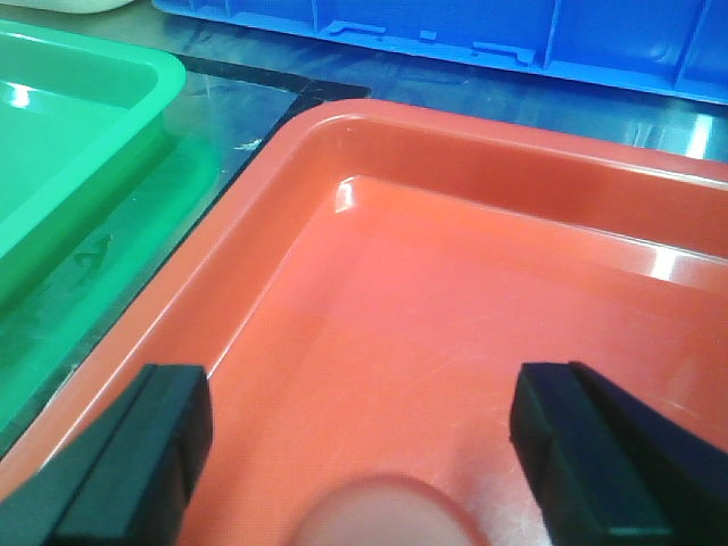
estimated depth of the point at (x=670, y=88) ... 27.6 centimeters.
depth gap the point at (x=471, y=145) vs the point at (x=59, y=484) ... 15.4 centimeters.
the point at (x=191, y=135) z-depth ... 30.2 centimeters.
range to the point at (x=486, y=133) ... 23.3 centimeters.
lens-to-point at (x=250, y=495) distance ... 17.6 centimeters.
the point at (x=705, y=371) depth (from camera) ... 18.9 centimeters.
